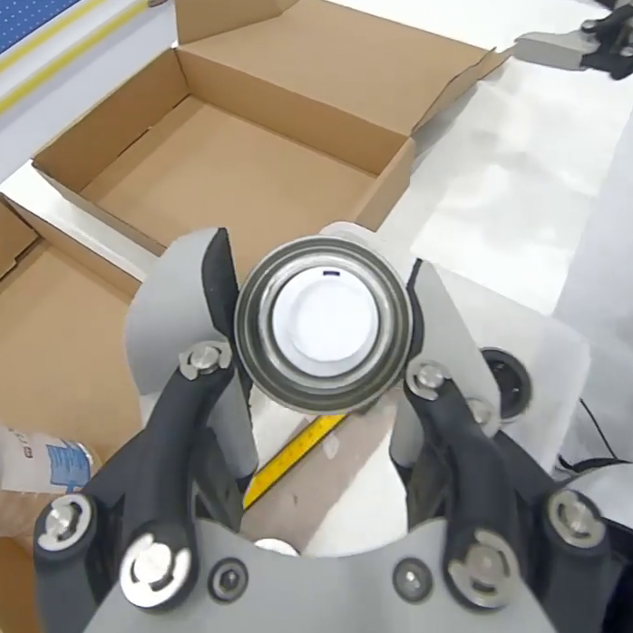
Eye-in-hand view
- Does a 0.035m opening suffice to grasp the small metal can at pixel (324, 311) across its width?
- Nope.
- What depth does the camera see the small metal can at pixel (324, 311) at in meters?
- 0.113m.
